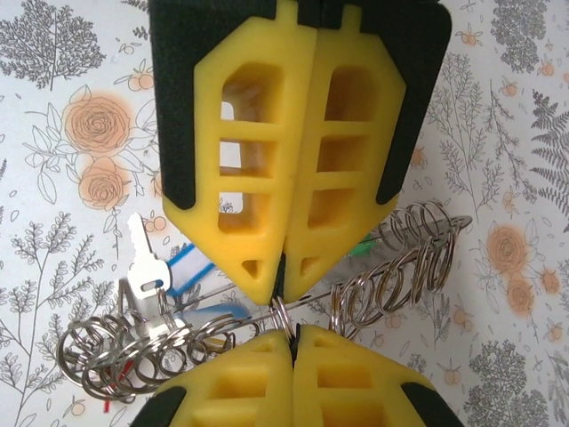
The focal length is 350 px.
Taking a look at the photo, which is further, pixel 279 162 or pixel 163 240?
pixel 163 240

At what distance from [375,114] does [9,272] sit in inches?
9.06

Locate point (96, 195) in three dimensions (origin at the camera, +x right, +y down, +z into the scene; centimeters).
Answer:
(-12.1, -1.1, 21.9)

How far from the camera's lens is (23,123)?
21.2 centimetres

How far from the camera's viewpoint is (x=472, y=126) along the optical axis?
31.1cm

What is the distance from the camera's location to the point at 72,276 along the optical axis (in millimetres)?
210

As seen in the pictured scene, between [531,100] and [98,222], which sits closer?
[98,222]

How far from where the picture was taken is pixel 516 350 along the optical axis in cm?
29.6

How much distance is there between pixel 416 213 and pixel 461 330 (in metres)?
0.103

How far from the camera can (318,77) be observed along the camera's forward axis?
0.208ft

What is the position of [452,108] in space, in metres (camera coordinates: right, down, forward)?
(0.148, -0.094, 0.307)

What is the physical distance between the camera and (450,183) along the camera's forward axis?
0.297 meters

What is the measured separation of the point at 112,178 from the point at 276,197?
188mm

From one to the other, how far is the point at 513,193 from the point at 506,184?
0.036ft

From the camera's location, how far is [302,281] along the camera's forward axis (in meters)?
0.086

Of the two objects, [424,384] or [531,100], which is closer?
[424,384]

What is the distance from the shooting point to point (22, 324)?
0.657 feet
